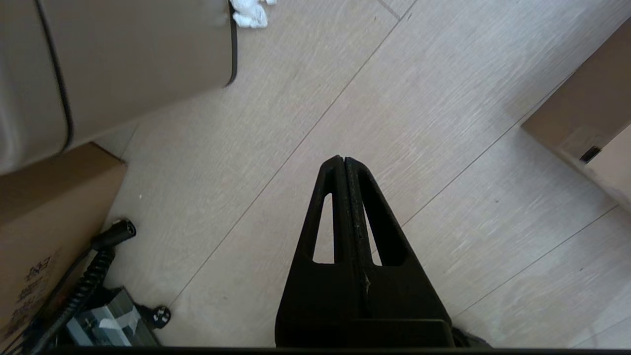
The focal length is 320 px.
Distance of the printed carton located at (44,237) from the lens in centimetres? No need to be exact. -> 43 cm
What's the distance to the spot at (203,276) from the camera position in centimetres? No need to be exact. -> 60 cm
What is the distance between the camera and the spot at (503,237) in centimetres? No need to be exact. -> 51 cm
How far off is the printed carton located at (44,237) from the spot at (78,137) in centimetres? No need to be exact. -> 33 cm
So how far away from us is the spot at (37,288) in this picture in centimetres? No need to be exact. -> 50 cm
